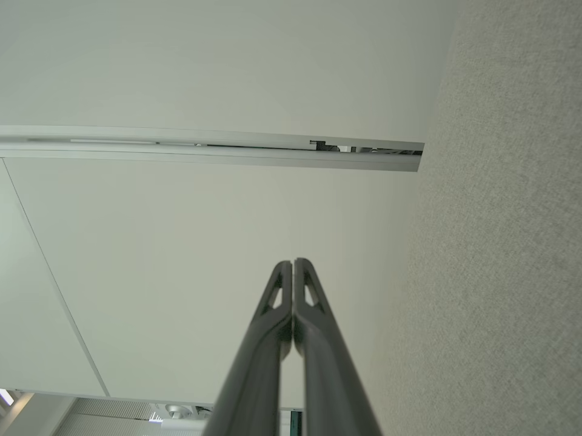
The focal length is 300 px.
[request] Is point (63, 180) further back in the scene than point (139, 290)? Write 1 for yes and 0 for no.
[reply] 0
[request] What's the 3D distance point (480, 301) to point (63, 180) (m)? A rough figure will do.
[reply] around 0.76 m
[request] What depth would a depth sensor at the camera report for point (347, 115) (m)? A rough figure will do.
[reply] around 0.55 m
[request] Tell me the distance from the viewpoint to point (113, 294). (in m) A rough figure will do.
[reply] around 0.76 m
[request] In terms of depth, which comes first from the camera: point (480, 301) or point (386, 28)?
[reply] point (480, 301)
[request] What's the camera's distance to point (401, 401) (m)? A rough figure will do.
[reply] around 0.37 m
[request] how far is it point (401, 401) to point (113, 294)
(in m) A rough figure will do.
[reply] around 0.70 m
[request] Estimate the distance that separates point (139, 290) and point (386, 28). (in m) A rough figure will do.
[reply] around 0.77 m
